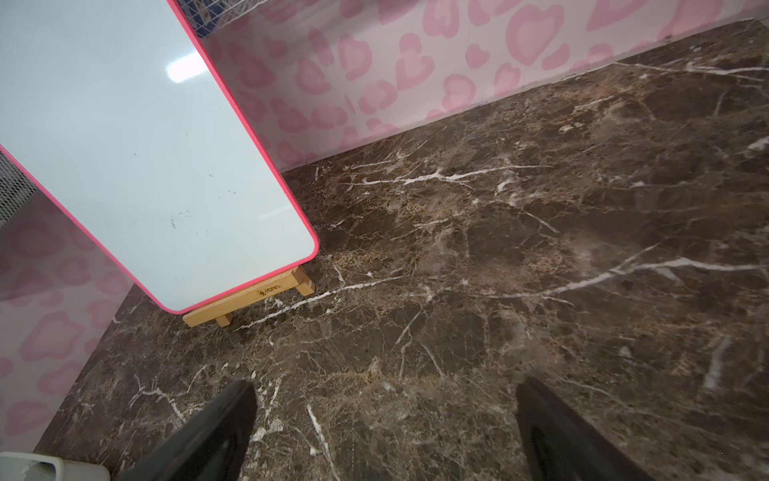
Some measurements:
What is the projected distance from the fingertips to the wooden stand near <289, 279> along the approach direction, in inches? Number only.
8.7
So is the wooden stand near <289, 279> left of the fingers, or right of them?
left
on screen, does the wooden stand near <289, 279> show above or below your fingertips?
above
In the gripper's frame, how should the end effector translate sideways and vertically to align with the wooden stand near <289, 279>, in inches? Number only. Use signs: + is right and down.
[-4.7, 4.1]
